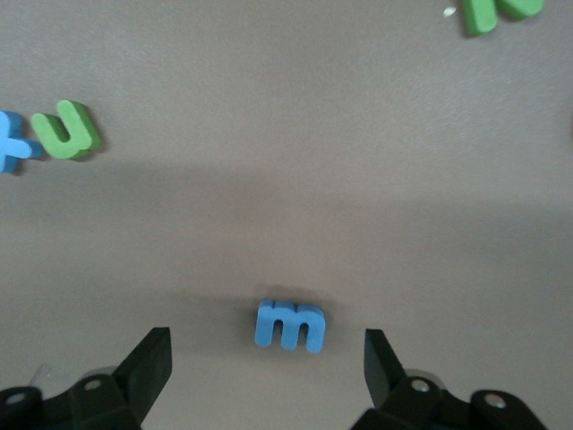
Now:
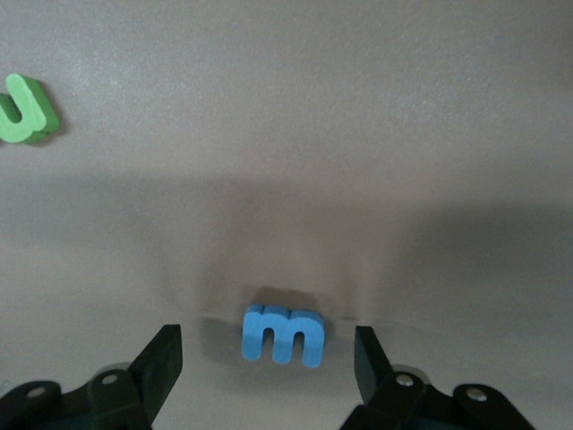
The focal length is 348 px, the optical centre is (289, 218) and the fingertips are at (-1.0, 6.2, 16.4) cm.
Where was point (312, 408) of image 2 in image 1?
[312, 387]
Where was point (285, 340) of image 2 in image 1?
[292, 330]
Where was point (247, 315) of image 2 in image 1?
[260, 309]
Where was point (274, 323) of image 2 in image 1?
[283, 316]
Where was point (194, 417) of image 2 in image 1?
[210, 393]
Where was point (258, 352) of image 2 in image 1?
[269, 340]
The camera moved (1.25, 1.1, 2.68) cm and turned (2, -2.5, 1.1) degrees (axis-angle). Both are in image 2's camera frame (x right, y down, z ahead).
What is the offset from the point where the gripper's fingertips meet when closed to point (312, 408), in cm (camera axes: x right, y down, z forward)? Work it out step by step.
Same point in image 1: (312, 387)
Lens distortion: small
Without the rotation = (312, 387) rotated by (-2, 2.5, -1.1) degrees = (331, 402)
Disparity in x = 331 - 312 = 19 px
Pixels from centre = 331 - 289 = 42 px
Depth = (focal length * move right - pixels from centre * move ahead) / disparity = (348 * 1.25 - 42 * 2.68) / 19 = (435 - 112.56) / 19 = 322.44 / 19 = 17.0 cm
Right of the camera = (x - centre x) * depth / focal length = (312 - 289) * 17.0 / 348 = 1.1 cm
Down from the camera = (y - centre y) * depth / focal length = (408 - 218) * 17.0 / 348 = 9.3 cm
From the fingertips = (right, down, depth) - fingertips = (1.1, 9.3, 17.0) - (-1.0, 6.2, 16.4) = (2.1, 3.1, 0.6) cm
Between the fingers? no
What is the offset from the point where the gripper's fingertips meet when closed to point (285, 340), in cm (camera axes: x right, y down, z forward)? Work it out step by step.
Same point in image 1: (292, 330)
Lens distortion: small
Without the rotation = (292, 330) rotated by (-2, 2.5, -1.1) degrees = (310, 344)
Disparity in x = 310 - 285 = 25 px
Pixels from centre = 310 - 289 = 21 px
Depth = (focal length * move right - pixels from centre * move ahead) / disparity = (348 * 1.25 - 21 * 2.68) / 25 = (435 - 56.28) / 25 = 378.72 / 25 = 15.1 cm
Right of the camera = (x - centre x) * depth / focal length = (285 - 289) * 15.1 / 348 = -0.2 cm
Down from the camera = (y - centre y) * depth / focal length = (340 - 218) * 15.1 / 348 = 5.3 cm
From the fingertips = (right, down, depth) - fingertips = (-0.2, 5.3, 15.1) - (-1.0, 6.2, 16.4) = (0.8, -0.9, -1.3) cm
Between the fingers? yes
